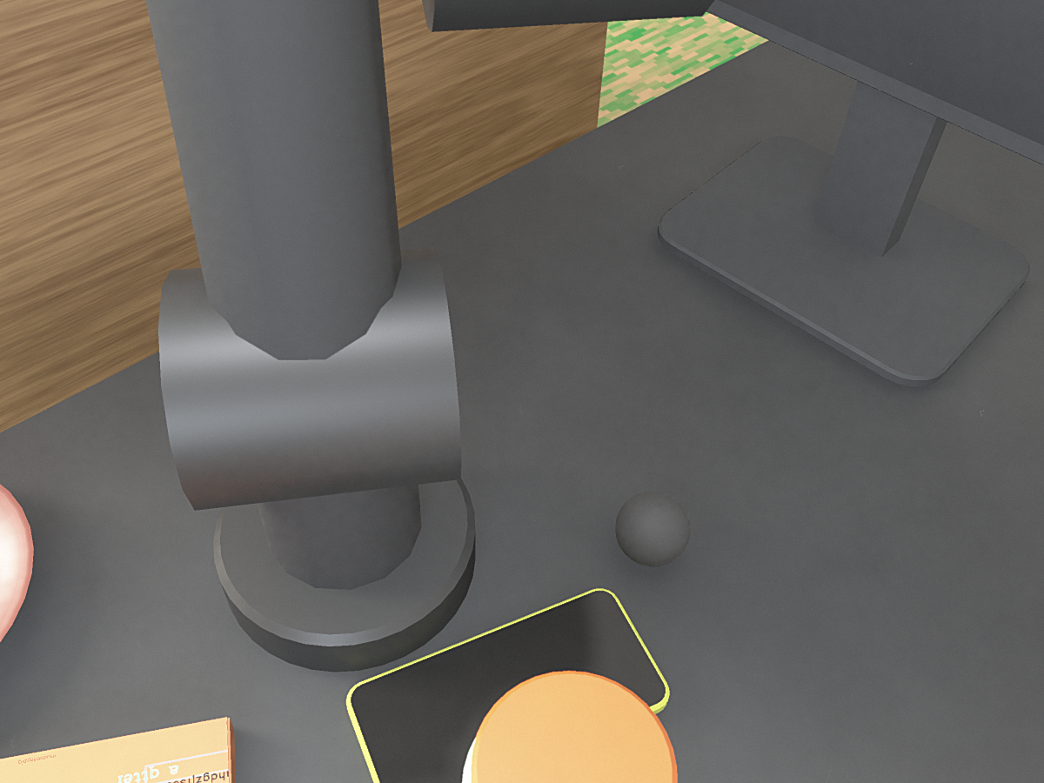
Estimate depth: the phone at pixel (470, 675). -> About 497 mm.
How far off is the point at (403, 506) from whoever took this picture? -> About 475 mm.
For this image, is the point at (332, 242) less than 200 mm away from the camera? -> No.
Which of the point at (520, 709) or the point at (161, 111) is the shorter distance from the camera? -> The point at (520, 709).
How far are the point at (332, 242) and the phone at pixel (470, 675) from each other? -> About 236 mm.
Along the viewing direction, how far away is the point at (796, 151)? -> About 783 mm.
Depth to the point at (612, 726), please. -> About 351 mm.
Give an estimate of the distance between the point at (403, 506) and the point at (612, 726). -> About 163 mm.
